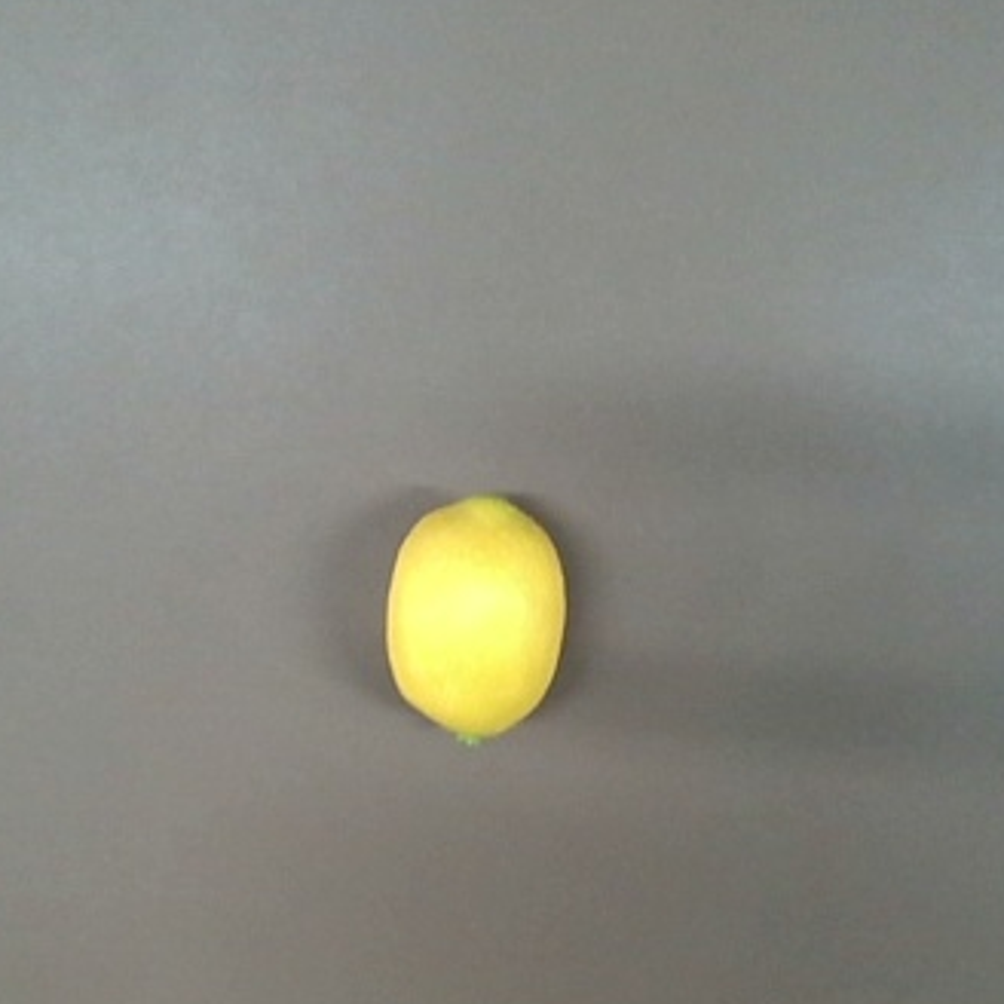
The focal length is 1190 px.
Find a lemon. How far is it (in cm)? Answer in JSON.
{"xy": [475, 613], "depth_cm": 39.8}
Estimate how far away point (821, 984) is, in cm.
49.4
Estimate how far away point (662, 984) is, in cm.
49.5
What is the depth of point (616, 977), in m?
0.495
